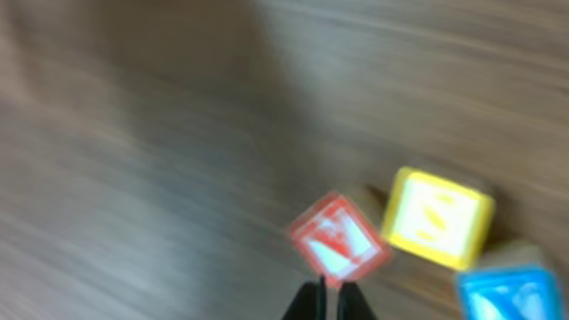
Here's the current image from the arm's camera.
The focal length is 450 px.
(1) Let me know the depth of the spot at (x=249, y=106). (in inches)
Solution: 8.7 in.
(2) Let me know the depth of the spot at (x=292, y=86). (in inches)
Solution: 8.2 in.
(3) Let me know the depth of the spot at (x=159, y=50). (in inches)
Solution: 9.4 in.
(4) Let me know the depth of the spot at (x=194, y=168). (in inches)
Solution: 9.4 in.
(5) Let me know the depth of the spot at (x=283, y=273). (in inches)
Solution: 8.8 in.
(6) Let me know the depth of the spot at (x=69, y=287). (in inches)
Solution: 11.4 in.
